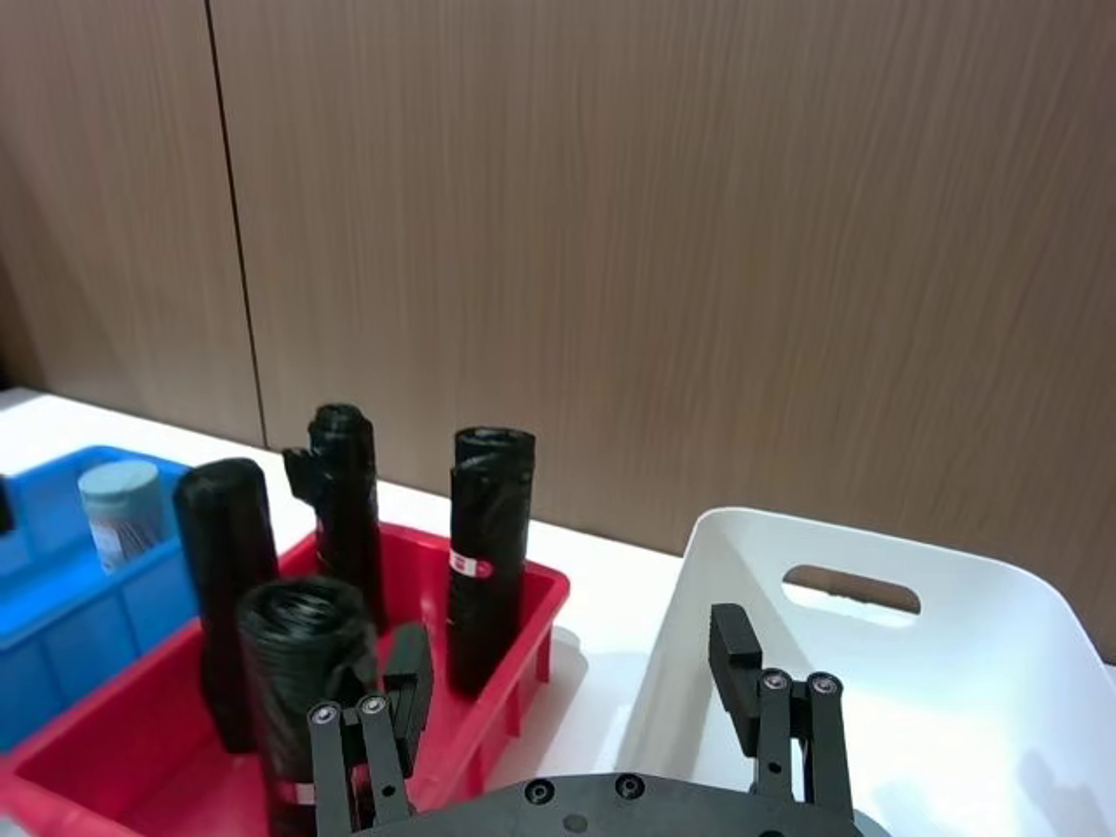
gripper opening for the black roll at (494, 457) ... 1.7 inches
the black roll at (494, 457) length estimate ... 6.4 inches
